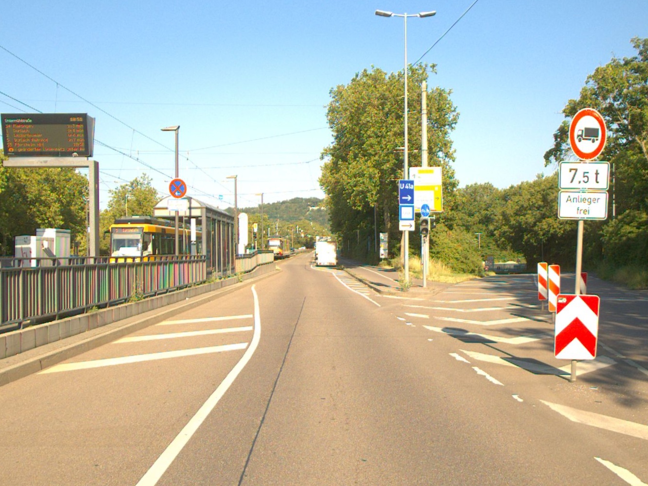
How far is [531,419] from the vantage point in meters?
7.65

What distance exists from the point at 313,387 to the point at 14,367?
12.7 feet

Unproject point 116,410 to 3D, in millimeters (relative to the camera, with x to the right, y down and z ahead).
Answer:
(-2138, 1645, 8047)

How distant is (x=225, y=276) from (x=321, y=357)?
20169 mm

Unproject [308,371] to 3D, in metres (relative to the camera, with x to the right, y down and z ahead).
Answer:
(-0.21, 1.72, 10.88)

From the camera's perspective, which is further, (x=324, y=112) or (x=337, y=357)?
(x=324, y=112)

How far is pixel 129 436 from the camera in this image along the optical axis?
6922 mm

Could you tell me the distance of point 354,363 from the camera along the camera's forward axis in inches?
462

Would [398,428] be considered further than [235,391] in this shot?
No

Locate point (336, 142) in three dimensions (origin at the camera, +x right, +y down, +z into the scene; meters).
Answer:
(1.21, -9.46, 76.92)

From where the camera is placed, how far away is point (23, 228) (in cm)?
7963

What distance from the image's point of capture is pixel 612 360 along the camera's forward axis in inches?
477

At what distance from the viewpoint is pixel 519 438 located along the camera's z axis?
22.4 feet

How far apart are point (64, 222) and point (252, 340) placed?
6872 centimetres

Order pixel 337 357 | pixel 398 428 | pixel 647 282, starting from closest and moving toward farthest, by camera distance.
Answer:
pixel 398 428 < pixel 337 357 < pixel 647 282

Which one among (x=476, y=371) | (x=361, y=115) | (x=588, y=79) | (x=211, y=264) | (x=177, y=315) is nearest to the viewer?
(x=476, y=371)

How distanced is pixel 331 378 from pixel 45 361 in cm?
390

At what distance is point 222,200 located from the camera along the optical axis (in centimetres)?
6423

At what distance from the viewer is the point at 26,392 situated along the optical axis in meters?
9.02

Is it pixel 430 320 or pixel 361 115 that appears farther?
pixel 361 115

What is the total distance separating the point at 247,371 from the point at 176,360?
5.24 ft

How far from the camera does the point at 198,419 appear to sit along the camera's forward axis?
7.65 meters

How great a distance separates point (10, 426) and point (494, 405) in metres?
4.90
